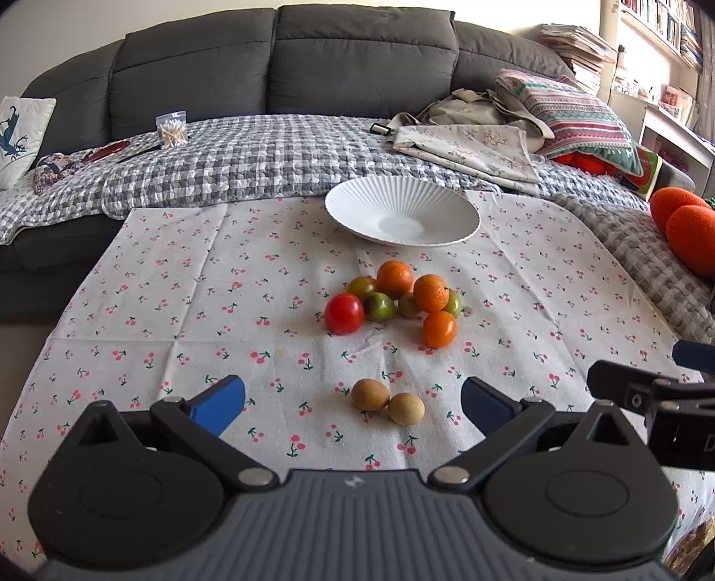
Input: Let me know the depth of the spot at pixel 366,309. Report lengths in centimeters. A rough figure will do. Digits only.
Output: 32
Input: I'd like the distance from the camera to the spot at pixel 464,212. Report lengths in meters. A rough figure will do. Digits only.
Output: 0.46
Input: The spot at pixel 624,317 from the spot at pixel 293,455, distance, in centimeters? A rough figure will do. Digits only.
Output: 42
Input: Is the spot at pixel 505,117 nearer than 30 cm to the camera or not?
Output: No
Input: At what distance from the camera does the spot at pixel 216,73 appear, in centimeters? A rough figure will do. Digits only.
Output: 80
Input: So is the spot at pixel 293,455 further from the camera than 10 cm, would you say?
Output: Yes
